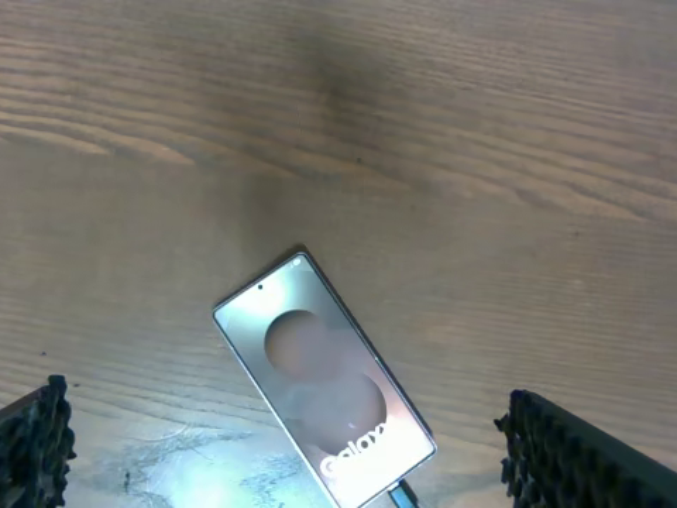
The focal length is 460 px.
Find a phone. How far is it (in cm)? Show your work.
Location: (323, 381)
Edges: (275, 414), (372, 349)
Apparent size = sqrt((372 - 275)^2 + (414 - 349)^2) = 117 px
Actual size: about 7.8 cm
Depth = focal length * actual size / apparent size = 460 * 7.8 / 117 = 30.7 cm
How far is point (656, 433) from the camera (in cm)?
32.5
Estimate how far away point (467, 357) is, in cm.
32.5
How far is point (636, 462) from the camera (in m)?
0.067
